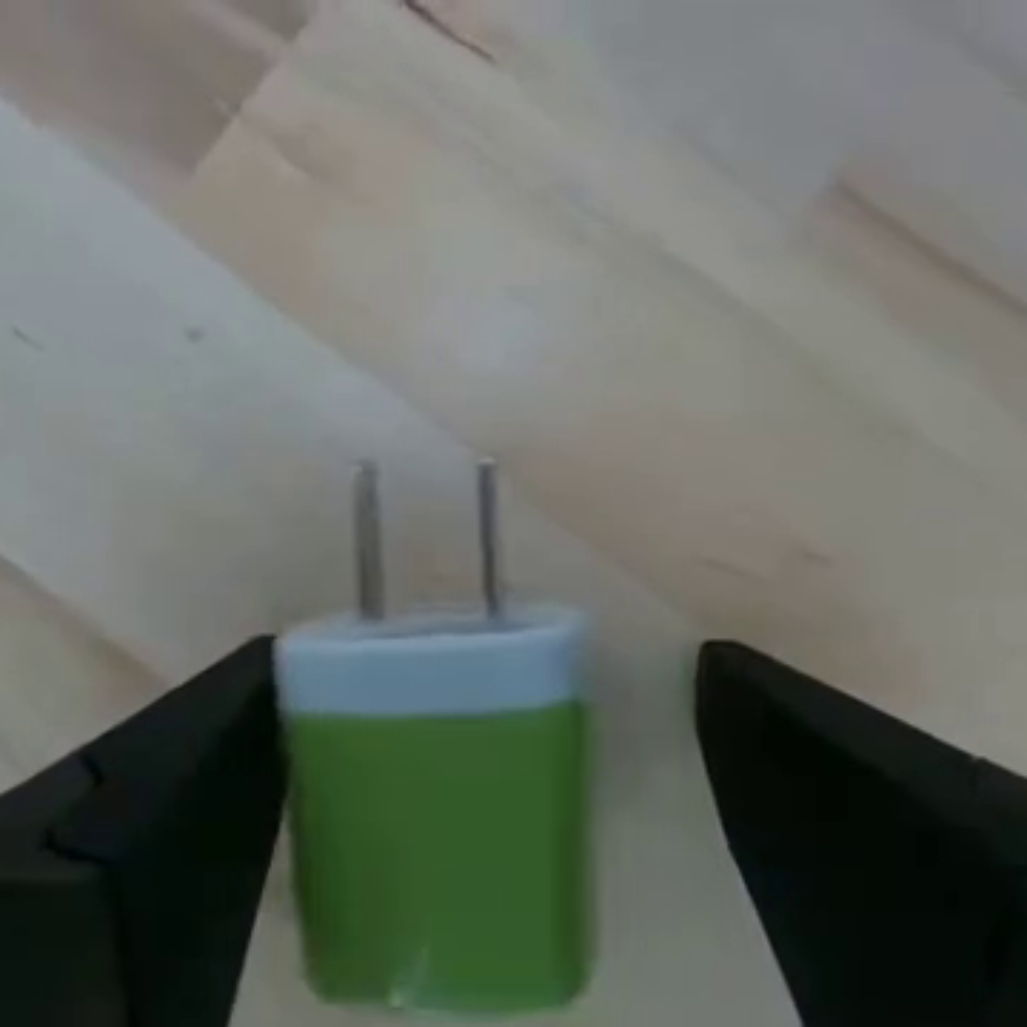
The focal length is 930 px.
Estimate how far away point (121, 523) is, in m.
0.10
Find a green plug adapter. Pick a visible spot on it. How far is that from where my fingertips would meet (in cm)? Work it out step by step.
Where the fingertips would meet: pixel (497, 677), depth ≈ 10.9 cm
Green plug adapter: pixel (429, 697), depth ≈ 8.7 cm
Ahead = object depth - fingertip depth = 8.7 - 10.9 = -2.2 cm
Right of the fingertips ≈ -0.8 cm
Down from the fingertips ≈ -0.2 cm
Straight-line distance = √(ahead² + right² + down²) = √((-2.2)² + (-0.8)² + (-0.2)²) = 2.3 cm
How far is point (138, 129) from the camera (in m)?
0.10
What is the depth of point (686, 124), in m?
0.10
